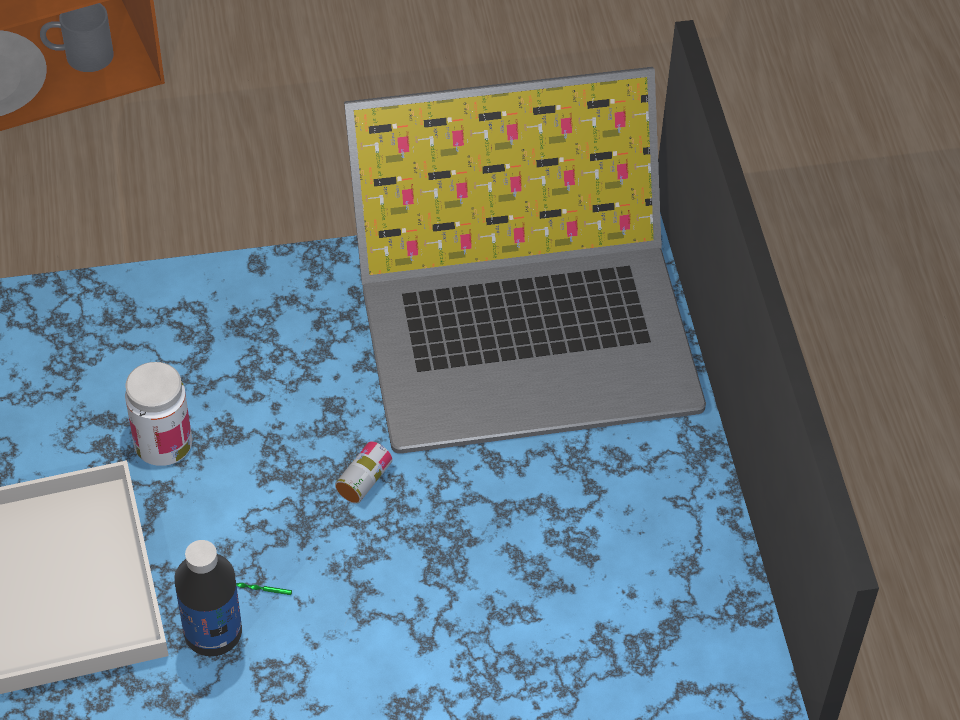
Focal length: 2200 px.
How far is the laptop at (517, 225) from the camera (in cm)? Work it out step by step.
Real size ≈ 39.1 cm
Edges: (499, 84), (545, 434)
Size in pixels = sqrt((545 - 499)^2 + (434 - 84)^2) = 353 px
Depth = focal length * real size / size in pixels = 2200 * 39.1 / 353 = 243.7 cm
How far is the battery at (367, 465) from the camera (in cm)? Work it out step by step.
Real size ≈ 6.8 cm
Edges: (343, 497), (383, 447)
Size in pixels = sqrt((383 - 343)^2 + (497 - 447)^2) = 64 px
Depth = focal length * real size / size in pixels = 2200 * 6.8 / 64 = 233.8 cm
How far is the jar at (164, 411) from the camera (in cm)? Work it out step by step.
Real size ≈ 6.1 cm
Edges: (129, 418), (187, 408)
Size in pixels = sqrt((187 - 129)^2 + (418 - 408)^2) = 59 px
Depth = focal length * real size / size in pixels = 2200 * 6.1 / 59 = 227.5 cm
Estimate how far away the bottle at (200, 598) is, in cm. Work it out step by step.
Real size ≈ 5.7 cm
Edges: (178, 602), (237, 593)
Size in pixels = sqrt((237 - 178)^2 + (602 - 593)^2) = 60 px
Depth = focal length * real size / size in pixels = 2200 * 5.7 / 60 = 209.0 cm
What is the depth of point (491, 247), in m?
2.501
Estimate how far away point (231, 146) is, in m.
3.550
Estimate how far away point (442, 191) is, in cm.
246.5
